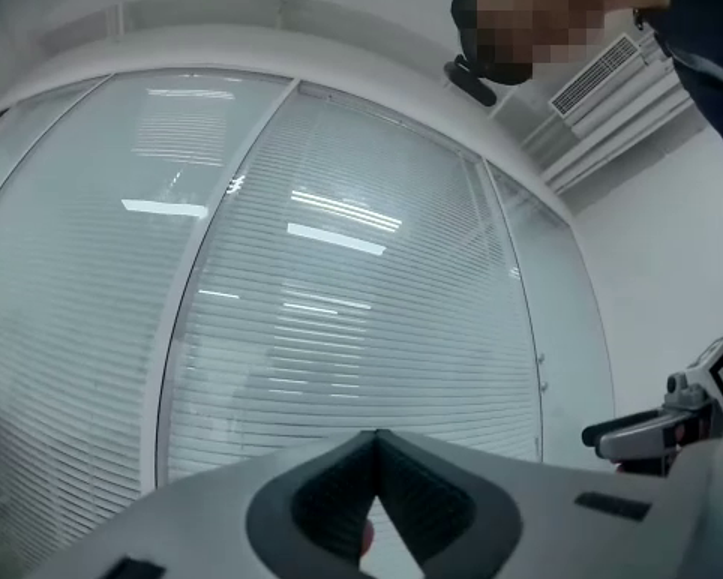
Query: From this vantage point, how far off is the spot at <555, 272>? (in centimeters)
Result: 87.6
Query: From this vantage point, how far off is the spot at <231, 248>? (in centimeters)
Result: 40.2
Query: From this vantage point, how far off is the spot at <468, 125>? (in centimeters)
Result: 112.0
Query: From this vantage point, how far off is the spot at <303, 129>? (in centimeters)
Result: 61.1
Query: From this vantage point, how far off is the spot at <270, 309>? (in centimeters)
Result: 38.7
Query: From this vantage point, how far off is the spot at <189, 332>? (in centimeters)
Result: 32.1
